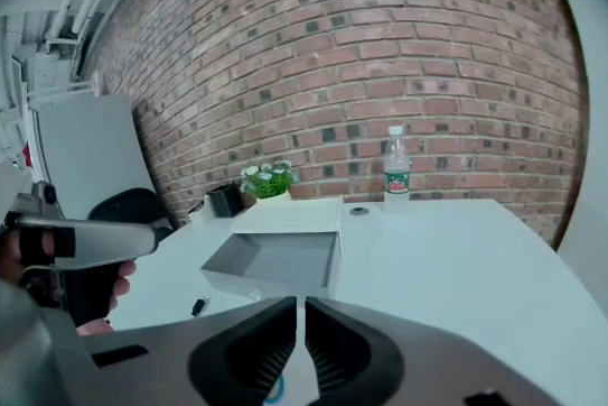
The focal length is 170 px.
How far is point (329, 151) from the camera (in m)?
0.524
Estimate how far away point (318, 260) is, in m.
0.322
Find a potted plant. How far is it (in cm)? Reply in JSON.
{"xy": [269, 183], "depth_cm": 50.5}
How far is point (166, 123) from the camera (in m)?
0.642
